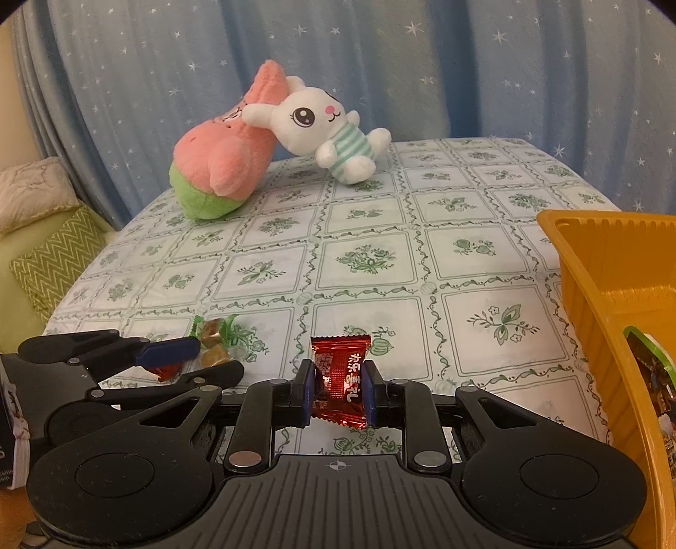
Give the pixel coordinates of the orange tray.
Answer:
(591,270)

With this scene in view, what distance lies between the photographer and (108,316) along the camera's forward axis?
293 mm

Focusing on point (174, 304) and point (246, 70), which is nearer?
point (174, 304)

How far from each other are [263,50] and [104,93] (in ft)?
2.107

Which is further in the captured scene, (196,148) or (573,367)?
(196,148)

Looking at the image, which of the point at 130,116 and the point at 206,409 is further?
the point at 130,116

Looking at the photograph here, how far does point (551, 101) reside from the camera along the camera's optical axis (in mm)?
452

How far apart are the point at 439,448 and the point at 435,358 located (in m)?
0.138

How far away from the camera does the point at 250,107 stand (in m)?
0.340

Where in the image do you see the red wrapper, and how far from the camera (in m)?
(342, 382), 0.134 m

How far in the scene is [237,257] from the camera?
323mm

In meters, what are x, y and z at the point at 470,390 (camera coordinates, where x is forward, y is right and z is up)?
(0.085, 0.039, -0.029)

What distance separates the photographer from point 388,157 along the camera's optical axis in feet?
1.536

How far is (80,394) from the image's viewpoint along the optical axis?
0.114 metres

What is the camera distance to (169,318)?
27.0 cm

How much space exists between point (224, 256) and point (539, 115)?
64.1 cm

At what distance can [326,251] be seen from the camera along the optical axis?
298 mm

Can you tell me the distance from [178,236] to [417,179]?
33.6 cm

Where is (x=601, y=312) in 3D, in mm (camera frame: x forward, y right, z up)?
(117, 131, -10)
